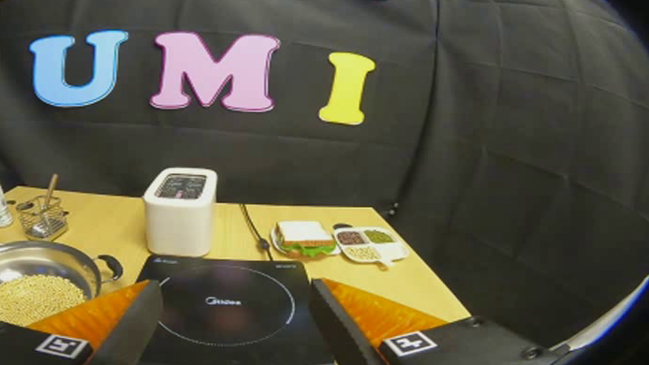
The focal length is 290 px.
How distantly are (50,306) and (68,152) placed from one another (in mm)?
650

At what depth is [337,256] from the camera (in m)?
0.560

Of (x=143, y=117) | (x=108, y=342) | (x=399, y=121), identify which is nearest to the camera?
(x=108, y=342)

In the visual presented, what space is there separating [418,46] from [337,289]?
1.025m

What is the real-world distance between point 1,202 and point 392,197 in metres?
1.256

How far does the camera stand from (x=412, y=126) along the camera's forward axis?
3.258 ft

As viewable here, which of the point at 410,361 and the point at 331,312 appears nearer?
the point at 410,361

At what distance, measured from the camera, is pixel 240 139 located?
2.592 ft

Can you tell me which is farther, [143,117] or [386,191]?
[386,191]

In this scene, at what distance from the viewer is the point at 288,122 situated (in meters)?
0.820

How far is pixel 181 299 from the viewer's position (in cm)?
32.2

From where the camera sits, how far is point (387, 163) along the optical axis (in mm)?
1018

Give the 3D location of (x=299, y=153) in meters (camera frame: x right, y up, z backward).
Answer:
(-0.076, 0.103, -0.875)

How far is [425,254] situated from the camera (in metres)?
1.042

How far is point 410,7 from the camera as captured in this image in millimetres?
794

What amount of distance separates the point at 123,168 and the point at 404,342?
88.2 centimetres

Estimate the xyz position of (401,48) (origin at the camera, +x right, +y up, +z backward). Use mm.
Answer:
(313, 514, -847)

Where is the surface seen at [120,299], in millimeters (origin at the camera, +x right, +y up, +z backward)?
(-86, -62, -91)

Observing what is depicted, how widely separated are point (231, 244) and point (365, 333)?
0.518m

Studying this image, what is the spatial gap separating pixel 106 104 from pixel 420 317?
87.0 cm

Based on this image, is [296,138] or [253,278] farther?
[296,138]

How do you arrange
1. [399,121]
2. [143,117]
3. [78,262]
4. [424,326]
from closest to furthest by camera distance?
[424,326]
[78,262]
[143,117]
[399,121]

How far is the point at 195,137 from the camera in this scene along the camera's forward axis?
2.420 ft
